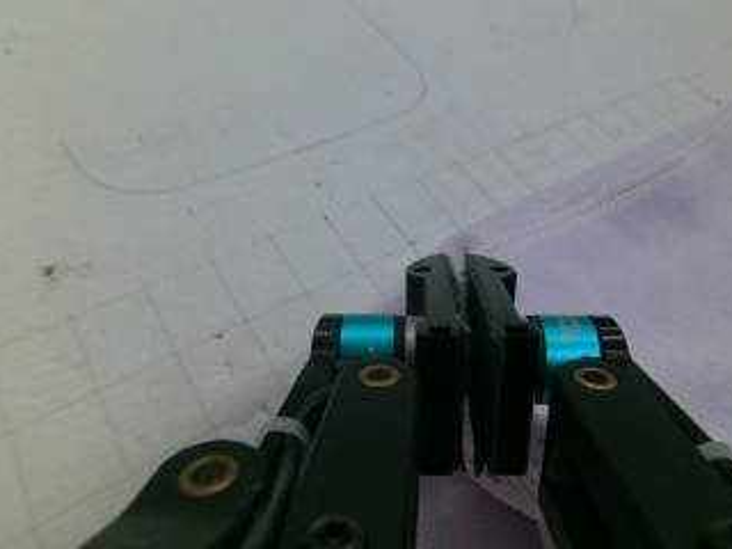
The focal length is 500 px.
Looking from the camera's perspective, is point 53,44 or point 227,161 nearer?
point 227,161

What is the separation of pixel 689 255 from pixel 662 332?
0.042 m

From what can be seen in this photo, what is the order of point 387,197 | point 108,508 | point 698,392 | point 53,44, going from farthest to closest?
point 53,44 → point 387,197 → point 698,392 → point 108,508

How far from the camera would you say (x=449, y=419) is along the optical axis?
3.20 inches

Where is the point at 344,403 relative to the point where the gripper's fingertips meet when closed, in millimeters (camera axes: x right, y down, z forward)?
(-22, 10, -46)

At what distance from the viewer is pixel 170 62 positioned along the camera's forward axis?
21.0cm

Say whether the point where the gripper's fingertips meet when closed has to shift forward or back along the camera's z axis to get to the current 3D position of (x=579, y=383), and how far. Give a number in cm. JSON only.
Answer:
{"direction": "back", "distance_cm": 4.4}

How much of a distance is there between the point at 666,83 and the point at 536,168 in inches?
4.59

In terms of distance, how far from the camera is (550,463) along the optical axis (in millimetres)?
74

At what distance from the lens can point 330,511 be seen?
1.96 inches

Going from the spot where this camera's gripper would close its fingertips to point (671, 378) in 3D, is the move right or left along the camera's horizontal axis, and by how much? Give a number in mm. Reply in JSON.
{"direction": "right", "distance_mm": 74}

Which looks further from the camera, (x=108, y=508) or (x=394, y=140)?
(x=394, y=140)

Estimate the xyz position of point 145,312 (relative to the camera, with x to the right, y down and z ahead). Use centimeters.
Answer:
(-6.2, 1.1, 14.5)

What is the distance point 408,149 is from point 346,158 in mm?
25

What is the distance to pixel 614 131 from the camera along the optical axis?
0.716 feet

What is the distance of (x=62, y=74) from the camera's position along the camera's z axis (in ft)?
0.653

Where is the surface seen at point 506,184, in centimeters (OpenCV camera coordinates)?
(5.5, -3.5, 19.0)

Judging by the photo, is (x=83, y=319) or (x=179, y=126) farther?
(x=179, y=126)

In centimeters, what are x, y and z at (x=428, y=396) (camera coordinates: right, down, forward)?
(1.1, 2.0, 8.1)

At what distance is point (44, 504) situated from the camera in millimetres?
116

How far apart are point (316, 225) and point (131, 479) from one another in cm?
8.9

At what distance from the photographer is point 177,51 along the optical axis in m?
0.215

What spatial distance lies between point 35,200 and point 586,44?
0.264 meters

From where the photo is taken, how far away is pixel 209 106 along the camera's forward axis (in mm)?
197

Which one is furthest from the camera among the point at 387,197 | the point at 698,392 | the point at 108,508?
the point at 387,197

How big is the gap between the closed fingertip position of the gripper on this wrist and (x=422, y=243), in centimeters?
5.9

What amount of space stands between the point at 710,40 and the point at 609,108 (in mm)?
125
